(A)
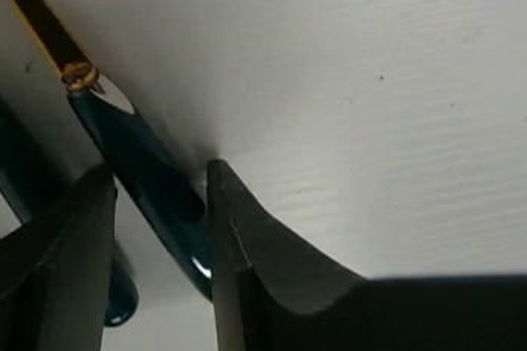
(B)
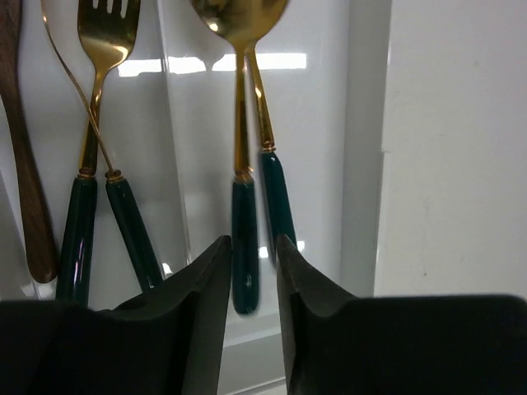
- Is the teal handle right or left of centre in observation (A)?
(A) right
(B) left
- (B)
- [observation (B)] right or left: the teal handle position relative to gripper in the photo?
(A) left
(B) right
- (A)
